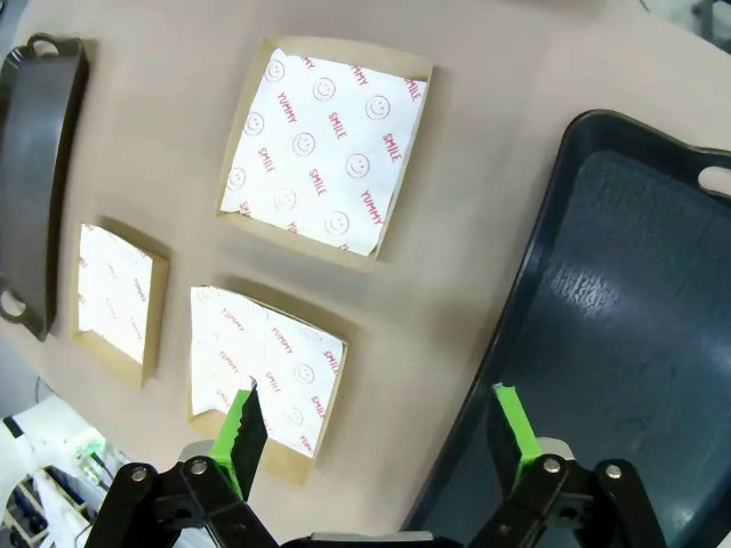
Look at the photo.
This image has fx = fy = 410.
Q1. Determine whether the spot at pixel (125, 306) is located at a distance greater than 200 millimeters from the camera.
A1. Yes

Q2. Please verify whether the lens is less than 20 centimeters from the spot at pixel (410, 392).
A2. No

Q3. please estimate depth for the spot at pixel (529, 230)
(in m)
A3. 0.26 meters

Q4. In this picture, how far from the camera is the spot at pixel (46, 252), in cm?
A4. 39 centimeters

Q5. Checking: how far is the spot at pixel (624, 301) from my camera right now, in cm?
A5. 24 centimeters

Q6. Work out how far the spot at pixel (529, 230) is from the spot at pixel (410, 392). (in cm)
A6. 14 centimeters

